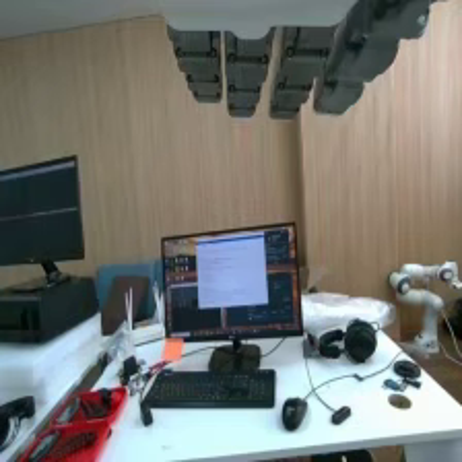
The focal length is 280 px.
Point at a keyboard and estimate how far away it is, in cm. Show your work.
Location: (207, 388)
Edges: (149, 390), (272, 388)
Apparent span = sqrt((272 - 149)**2 + (390 - 388)**2) = 123 px
Actual span ~ 42.6 cm
Distance = focal length * actual span / apparent span = 280 * 42.6 / 123 = 97.0 cm
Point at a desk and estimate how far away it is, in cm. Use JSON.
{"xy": [232, 423], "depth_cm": 82.0}
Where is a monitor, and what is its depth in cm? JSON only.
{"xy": [232, 279], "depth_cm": 108.9}
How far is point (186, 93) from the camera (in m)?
2.66
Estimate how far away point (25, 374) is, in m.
0.99
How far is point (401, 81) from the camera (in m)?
2.50
